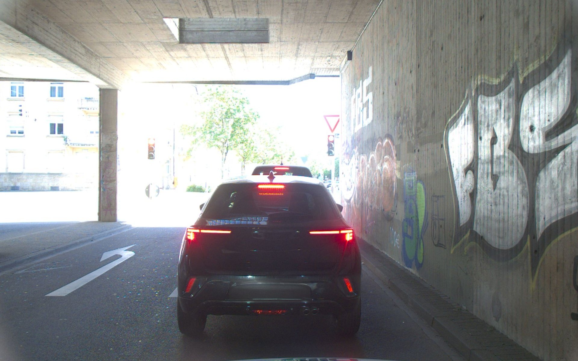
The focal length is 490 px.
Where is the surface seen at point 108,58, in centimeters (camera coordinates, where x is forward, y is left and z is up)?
(1392, 530, 326)

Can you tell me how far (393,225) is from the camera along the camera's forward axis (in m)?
9.06

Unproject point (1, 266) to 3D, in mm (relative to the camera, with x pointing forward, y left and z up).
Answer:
(7754, 4664, -1359)

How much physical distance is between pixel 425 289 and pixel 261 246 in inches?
120

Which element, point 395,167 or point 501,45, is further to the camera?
point 395,167

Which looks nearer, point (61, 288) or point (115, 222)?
point (61, 288)

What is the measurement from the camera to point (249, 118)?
58.6 m

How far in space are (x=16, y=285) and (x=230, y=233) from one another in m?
4.19

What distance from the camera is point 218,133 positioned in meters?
54.3

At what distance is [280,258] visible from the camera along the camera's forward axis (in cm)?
429

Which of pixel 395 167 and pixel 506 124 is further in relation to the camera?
pixel 395 167

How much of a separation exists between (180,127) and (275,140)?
24109mm

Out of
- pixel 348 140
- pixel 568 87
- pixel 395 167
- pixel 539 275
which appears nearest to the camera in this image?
pixel 568 87

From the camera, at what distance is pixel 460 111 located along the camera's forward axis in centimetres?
586

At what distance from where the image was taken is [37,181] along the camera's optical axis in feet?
153

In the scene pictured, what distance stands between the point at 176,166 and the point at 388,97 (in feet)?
177

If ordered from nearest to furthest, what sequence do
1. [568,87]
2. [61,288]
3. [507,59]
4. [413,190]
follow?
[568,87] → [507,59] → [61,288] → [413,190]

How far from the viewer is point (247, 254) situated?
4.28 meters

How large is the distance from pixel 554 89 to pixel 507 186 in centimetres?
108

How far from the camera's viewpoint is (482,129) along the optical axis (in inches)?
205

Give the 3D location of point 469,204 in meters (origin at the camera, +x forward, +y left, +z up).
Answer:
(5.54, -2.00, -0.29)

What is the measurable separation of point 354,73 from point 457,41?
292 inches

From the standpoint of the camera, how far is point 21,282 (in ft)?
22.7
